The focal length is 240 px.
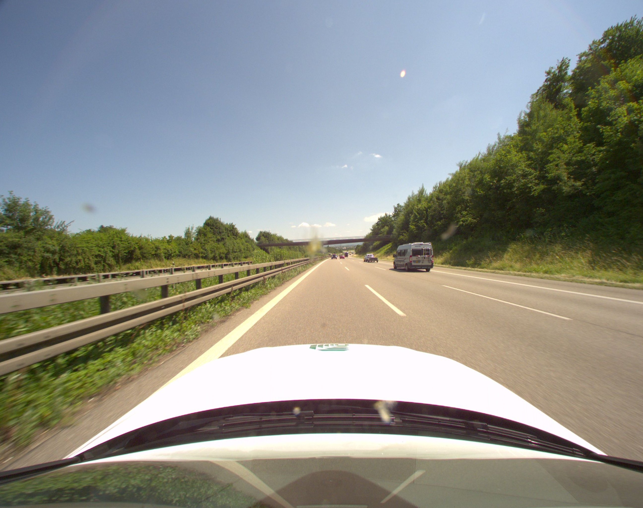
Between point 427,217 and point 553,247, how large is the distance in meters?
37.1

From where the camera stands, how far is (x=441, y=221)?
45.2 meters

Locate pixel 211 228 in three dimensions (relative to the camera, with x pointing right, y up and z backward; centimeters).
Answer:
(-2690, 548, -5636)

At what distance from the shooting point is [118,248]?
2866 centimetres

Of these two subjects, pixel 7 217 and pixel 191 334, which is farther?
pixel 7 217

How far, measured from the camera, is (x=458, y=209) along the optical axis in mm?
37751

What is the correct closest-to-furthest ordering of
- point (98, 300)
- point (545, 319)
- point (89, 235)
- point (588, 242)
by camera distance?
point (98, 300), point (545, 319), point (588, 242), point (89, 235)

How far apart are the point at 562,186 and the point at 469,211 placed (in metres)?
14.8

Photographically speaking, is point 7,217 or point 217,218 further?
point 217,218

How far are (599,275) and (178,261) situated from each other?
161ft

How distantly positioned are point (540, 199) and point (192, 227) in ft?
178

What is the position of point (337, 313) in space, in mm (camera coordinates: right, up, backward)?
(298, -1529, -6117)

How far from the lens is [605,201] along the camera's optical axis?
711 inches

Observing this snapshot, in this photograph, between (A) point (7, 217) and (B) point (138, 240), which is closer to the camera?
(A) point (7, 217)

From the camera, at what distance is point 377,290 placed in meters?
10.0

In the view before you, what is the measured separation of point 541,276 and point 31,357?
2027 cm

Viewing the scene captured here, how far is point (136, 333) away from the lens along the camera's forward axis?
159 inches

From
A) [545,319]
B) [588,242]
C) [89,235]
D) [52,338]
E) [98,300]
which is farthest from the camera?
[89,235]

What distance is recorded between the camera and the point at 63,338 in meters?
2.83

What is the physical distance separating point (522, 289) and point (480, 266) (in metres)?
16.5

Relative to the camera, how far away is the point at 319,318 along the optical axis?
5726mm

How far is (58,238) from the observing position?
22.7m

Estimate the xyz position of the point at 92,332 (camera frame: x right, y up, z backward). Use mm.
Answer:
(-3002, -1012, -3091)
